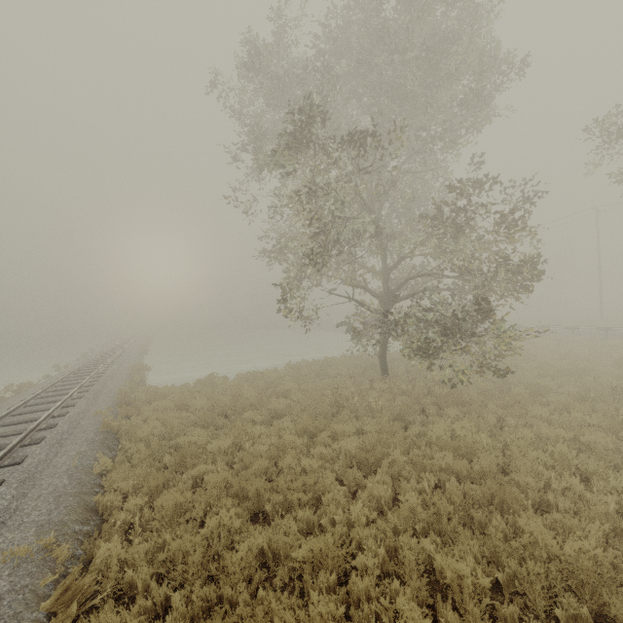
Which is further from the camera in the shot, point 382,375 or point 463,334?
point 382,375

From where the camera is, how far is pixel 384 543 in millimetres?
5125

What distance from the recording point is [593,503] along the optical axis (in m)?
5.46

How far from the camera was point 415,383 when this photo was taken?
1351 cm

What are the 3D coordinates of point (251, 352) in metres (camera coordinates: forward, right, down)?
(34.03, -6.54, 4.52)

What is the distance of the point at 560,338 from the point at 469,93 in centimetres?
2005

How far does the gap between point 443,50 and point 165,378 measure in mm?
23171

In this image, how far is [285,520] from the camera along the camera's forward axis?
529 centimetres

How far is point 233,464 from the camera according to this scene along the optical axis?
8.23 m

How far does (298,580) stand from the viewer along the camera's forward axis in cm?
464

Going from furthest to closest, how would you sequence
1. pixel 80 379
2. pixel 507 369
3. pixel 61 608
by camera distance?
pixel 80 379 → pixel 507 369 → pixel 61 608

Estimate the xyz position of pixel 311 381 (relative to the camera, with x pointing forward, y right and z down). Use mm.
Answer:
(15867, -25, 3545)

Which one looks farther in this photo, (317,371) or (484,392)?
(317,371)

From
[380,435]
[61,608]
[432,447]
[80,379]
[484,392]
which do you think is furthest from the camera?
[80,379]

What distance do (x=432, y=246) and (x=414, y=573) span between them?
9752 mm

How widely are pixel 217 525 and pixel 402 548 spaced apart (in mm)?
3019

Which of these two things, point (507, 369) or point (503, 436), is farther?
point (507, 369)

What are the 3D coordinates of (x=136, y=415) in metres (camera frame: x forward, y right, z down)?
(11.52, -6.46, 3.83)

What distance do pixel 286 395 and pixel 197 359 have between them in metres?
21.7

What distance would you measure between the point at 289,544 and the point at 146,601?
2.06 m

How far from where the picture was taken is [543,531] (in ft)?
14.4
